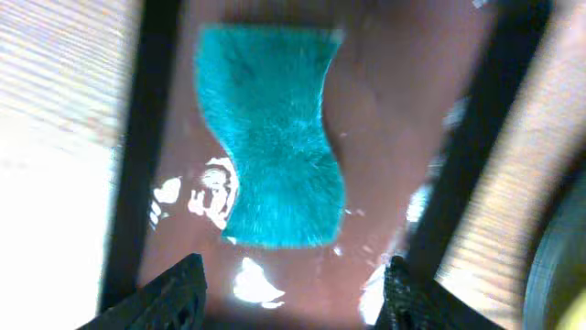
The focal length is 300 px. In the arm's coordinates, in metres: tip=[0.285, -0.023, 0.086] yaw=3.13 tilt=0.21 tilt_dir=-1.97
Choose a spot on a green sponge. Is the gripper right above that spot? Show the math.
Green sponge: at (281, 137)
Where the gripper would land: (282, 177)
Offset right in the picture ≈ -0.001 m
Offset up in the picture ≈ 0.028 m
Picture right, in the arm's axes = (cos(yaw), sin(yaw)) = (cos(3.13), sin(3.13)) = (-1.000, 0.012)
Picture up, in the arm's axes = (-sin(yaw), cos(yaw)) = (-0.012, -1.000)
Move = offset right · picture right + offset up · picture up = -0.001 · (-1.000, 0.012) + 0.028 · (-0.012, -1.000) = (0.001, -0.028) m
Target = tip + move = (0.285, -0.023) + (0.001, -0.028) = (0.286, -0.051) m
Length of the move = √(0.001² + (-0.028)²) = 0.028 m
Lined up (within 0.02 m)? 0.028 ≥ 0.02, so no
